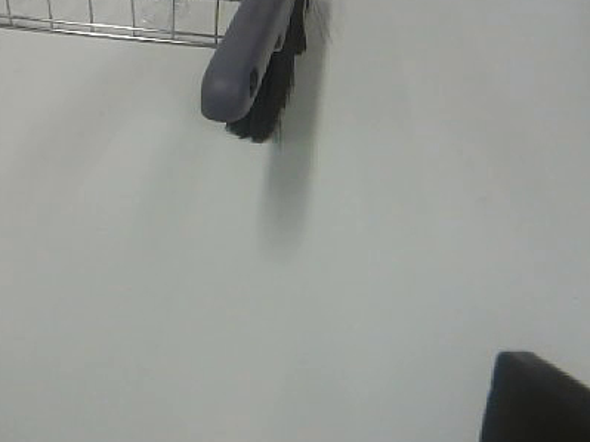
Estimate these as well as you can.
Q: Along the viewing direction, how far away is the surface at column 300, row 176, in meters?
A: 0.539 m
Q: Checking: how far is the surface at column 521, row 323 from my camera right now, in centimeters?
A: 46.8 cm
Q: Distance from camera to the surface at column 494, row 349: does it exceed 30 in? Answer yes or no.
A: no
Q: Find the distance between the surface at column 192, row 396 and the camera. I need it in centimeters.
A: 40.8 cm
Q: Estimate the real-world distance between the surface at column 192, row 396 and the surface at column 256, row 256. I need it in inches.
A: 4.3 in
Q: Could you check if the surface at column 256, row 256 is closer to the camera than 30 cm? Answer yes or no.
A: no
